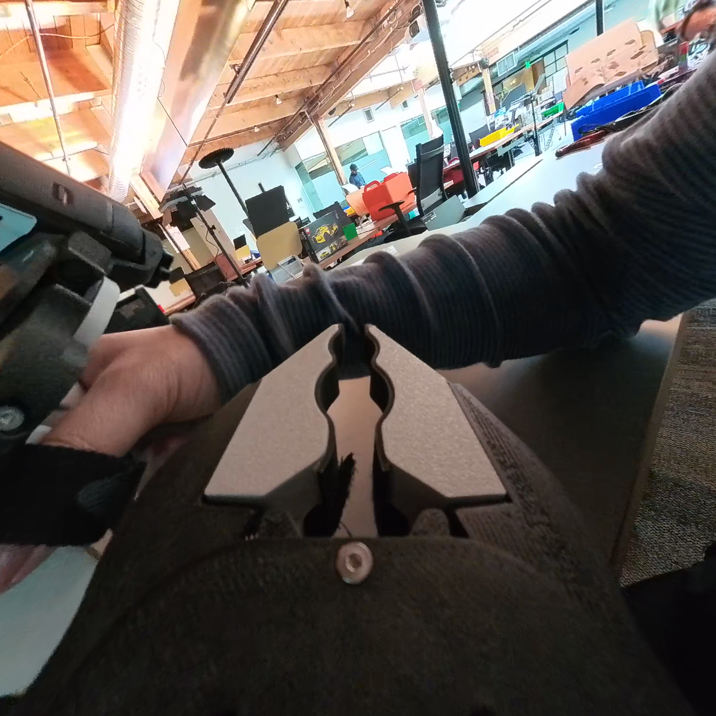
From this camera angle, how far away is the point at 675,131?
0.14m

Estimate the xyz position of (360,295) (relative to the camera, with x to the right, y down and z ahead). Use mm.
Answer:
(1, -33, 161)

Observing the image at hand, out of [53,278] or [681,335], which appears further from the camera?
[681,335]

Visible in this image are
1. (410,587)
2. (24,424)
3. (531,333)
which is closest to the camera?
(410,587)

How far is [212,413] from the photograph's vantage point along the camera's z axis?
0.14 meters

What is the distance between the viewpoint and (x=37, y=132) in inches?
154.64

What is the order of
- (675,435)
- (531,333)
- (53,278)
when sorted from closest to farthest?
(53,278)
(531,333)
(675,435)

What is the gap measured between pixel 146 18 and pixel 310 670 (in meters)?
3.72

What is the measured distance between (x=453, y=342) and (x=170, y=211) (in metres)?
1.96

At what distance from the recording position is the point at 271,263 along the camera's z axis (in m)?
2.07

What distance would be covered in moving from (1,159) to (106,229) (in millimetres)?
29

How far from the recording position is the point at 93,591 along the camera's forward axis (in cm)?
5.0

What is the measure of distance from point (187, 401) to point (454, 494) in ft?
0.40

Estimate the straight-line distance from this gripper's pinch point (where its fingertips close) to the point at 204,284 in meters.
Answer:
4.21

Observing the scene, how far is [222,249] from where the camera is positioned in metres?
1.72

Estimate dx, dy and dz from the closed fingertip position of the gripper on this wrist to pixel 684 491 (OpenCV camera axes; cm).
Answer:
(87.2, 37.2, 65.0)

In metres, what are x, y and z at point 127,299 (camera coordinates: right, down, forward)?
(-0.859, -0.217, 1.119)

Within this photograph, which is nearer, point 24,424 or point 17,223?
point 24,424

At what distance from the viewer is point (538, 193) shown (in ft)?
2.84

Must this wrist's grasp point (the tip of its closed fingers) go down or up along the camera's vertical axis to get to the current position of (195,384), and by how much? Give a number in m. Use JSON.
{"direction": "down", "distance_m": 0.027}

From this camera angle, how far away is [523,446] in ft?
0.25

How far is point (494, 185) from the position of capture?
1365mm

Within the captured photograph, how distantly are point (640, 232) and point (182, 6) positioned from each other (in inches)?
168.10

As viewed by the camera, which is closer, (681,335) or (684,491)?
(681,335)

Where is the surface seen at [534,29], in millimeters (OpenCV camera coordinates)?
(2624, -4875, 4455)

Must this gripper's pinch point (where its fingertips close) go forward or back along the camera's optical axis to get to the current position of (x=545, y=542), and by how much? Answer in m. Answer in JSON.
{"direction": "back", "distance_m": 0.096}
